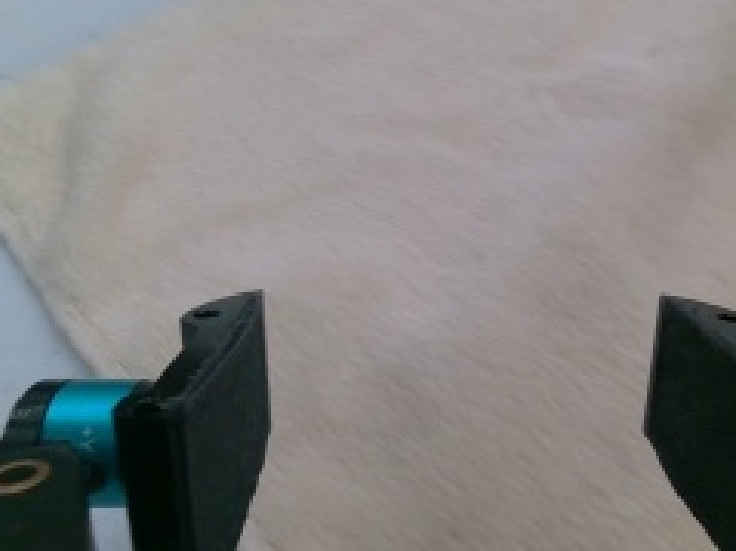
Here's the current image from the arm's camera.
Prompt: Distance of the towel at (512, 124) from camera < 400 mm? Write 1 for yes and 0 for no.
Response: 1

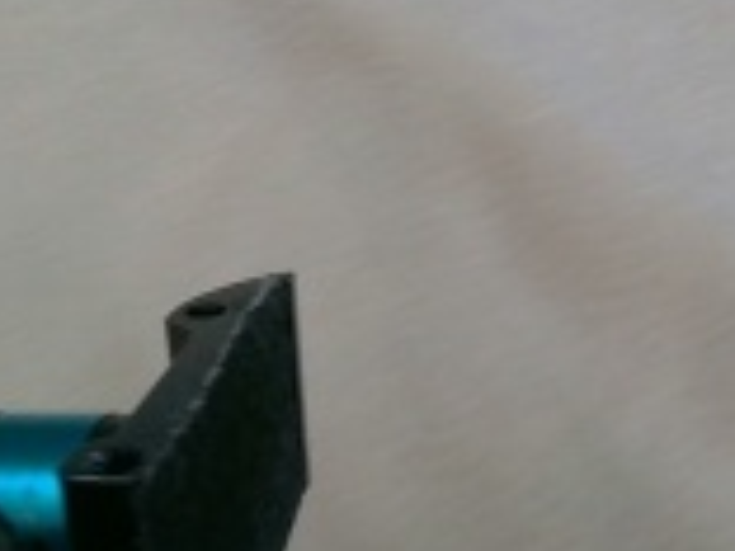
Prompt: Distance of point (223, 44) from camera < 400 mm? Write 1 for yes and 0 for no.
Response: 1

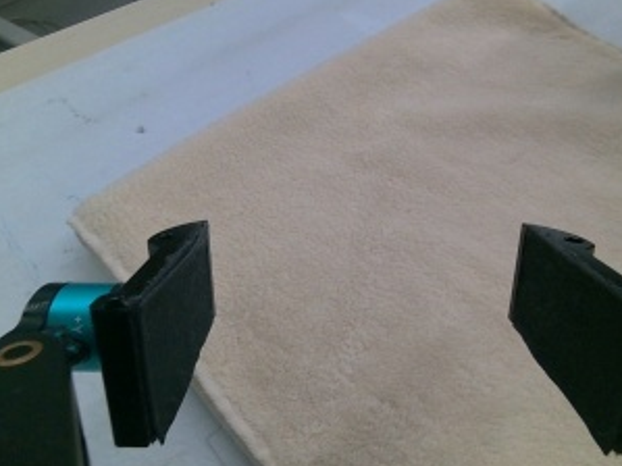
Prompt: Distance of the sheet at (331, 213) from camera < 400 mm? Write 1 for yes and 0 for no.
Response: 1

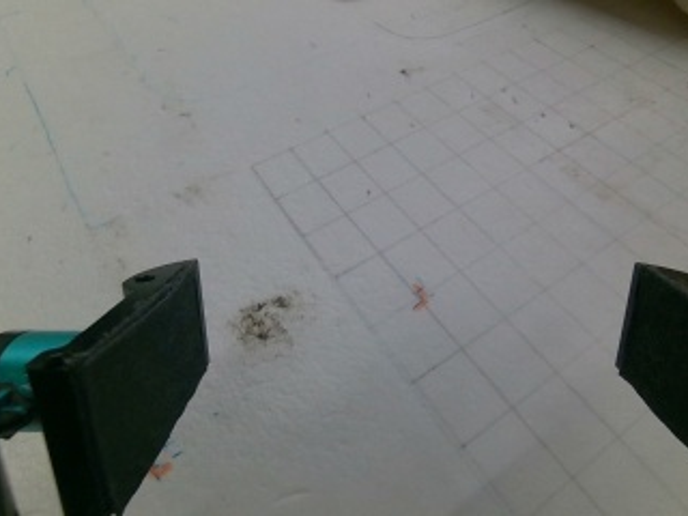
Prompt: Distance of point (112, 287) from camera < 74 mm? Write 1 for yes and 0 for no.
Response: 0

